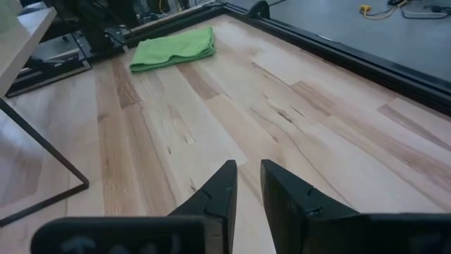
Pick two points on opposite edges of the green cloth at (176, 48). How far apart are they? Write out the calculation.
True span ≈ 19.1 cm
Opposite edges: (133, 58), (213, 40)
Apparent span = √((213 - 133)² + (58 - 40)²) = 82 px
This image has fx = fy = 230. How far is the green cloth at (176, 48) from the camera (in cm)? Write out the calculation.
Depth = focal length · true span / apparent span = 230 · 19.1 / 82 = 53.6 cm
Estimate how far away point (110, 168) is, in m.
0.311
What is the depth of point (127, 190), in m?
0.280
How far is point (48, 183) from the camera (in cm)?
31.2
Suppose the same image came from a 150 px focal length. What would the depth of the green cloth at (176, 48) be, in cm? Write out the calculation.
Depth = focal length · true span / apparent span = 150 · 19.1 / 82 = 34.9 cm
